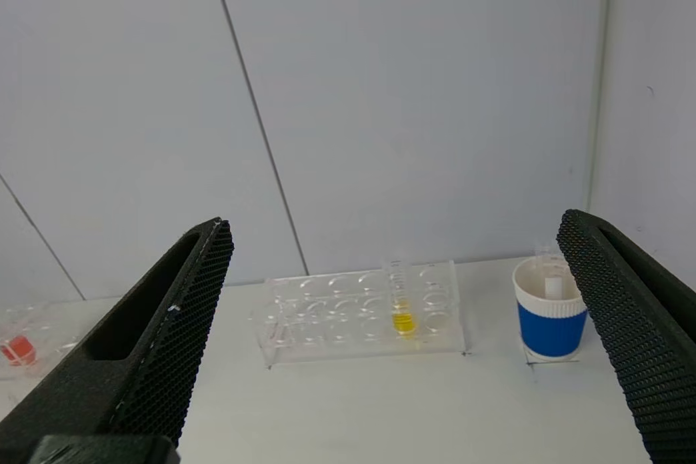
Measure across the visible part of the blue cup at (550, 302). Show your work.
Real size ≈ 11.3 cm
Edge pixels: (543, 254), (560, 361)
Size in the image = sqrt((560 - 543)^2 + (361 - 254)^2) = 108 px
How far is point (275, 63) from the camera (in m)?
0.501
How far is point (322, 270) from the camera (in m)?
0.663
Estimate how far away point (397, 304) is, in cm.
48.9
